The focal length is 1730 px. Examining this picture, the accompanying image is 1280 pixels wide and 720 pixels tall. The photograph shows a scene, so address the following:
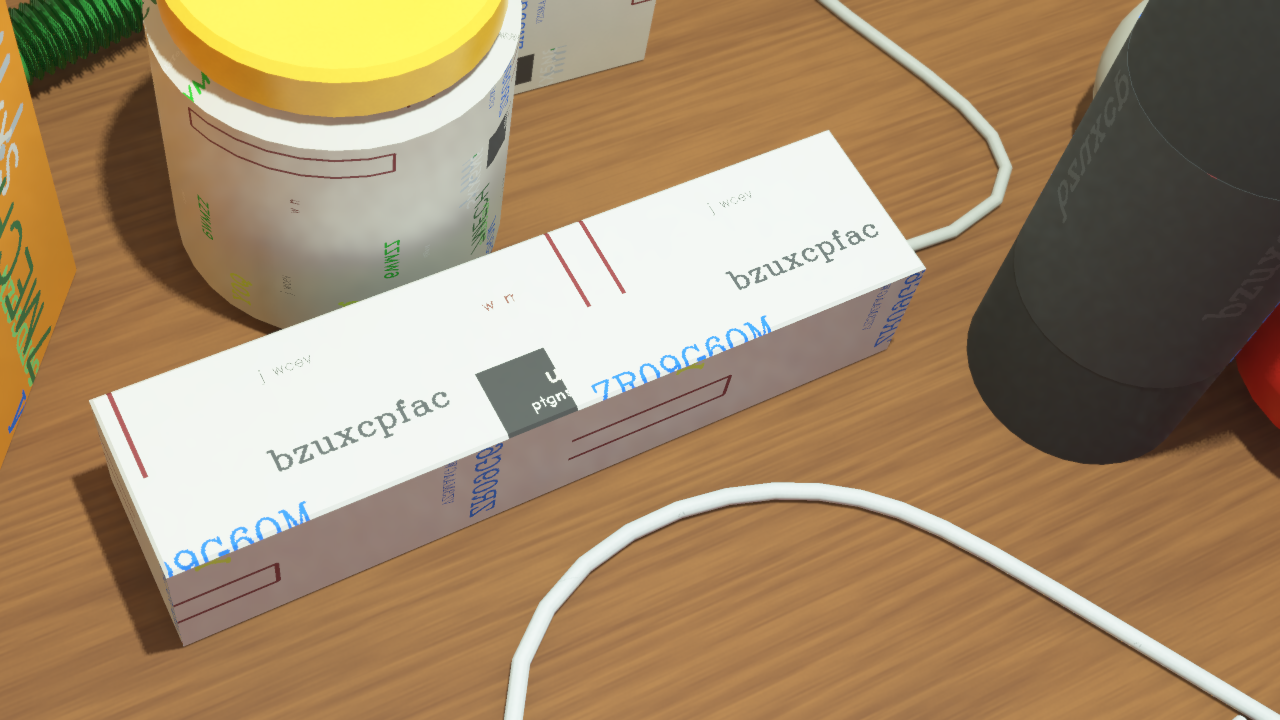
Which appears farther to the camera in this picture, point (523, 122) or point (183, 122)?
point (523, 122)

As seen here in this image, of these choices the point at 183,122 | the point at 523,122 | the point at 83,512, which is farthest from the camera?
the point at 523,122

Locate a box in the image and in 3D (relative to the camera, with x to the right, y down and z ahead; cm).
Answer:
[498, 380], at (-3.2, 0.5, 38.8)

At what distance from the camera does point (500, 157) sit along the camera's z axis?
41.2cm

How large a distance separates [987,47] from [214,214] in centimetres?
24.0

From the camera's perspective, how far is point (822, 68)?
501mm

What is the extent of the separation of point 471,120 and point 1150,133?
0.470 feet

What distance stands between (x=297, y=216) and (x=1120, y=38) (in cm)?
22.6

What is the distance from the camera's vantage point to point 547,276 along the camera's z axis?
0.404 m

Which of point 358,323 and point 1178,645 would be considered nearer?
point 358,323

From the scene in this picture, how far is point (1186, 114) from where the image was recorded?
1.122 ft

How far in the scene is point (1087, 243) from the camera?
38.5 centimetres

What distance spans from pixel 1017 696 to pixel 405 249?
0.178 meters

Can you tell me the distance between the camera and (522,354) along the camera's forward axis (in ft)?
1.287

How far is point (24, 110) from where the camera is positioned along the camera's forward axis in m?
0.373

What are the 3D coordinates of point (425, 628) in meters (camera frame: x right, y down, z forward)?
(-0.049, 0.062, 0.398)

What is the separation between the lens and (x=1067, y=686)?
41.2 cm

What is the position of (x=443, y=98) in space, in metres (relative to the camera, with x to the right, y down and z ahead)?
(-0.042, -0.056, 0.369)
